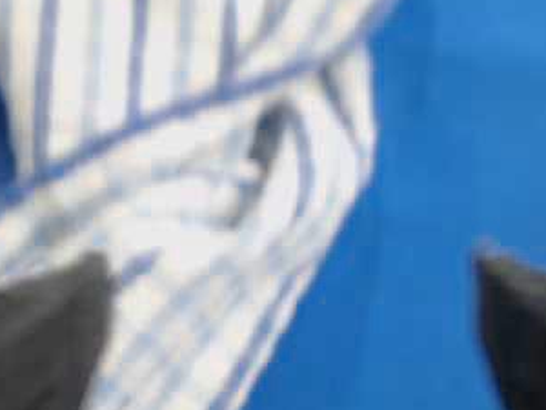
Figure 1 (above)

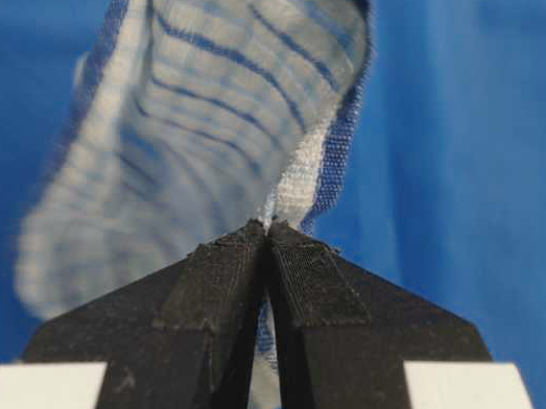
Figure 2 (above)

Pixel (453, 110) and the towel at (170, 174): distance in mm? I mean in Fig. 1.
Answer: 98 mm
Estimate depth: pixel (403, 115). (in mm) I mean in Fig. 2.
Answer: 365 mm
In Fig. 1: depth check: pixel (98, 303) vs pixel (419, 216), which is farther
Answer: pixel (419, 216)
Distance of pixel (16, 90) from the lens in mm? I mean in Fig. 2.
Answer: 360 mm
